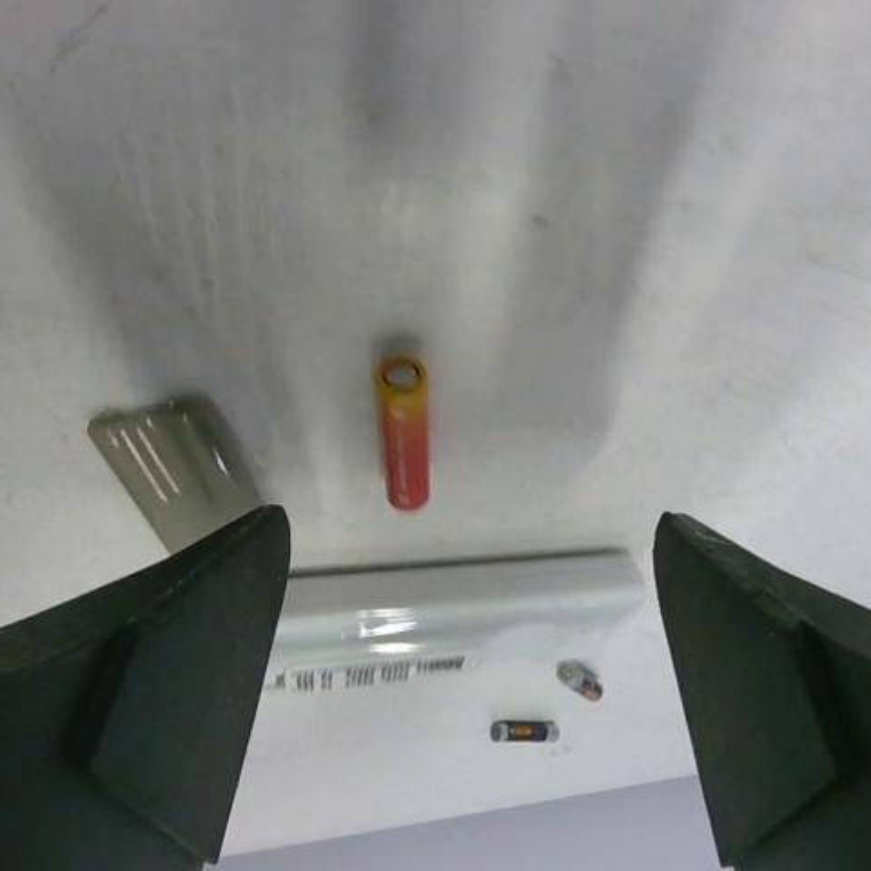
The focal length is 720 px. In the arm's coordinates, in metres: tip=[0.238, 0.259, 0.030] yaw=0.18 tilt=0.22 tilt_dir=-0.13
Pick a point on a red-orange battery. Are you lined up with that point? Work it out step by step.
Red-orange battery: at (403, 385)
Where the gripper would land: (450, 442)
Gap right in the picture ≈ -0.009 m
Gap up in the picture ≈ 0.026 m
Picture right, in the arm's axes = (cos(yaw), sin(yaw)) = (cos(0.18), sin(0.18)) = (0.984, 0.179)
Picture up, in the arm's axes = (-sin(yaw), cos(yaw)) = (-0.179, 0.984)
Move = gap right · picture right + gap up · picture up = -0.009 · (0.984, 0.179) + 0.026 · (-0.179, 0.984) = (-0.014, 0.024) m
New position = tip + move = (0.238, 0.259) + (-0.014, 0.024) = (0.224, 0.283) m
Distance to move = √((-0.014)² + 0.024²) = 0.028 m
Lined up (within 0.02 m)? 0.028 ≥ 0.02, so no
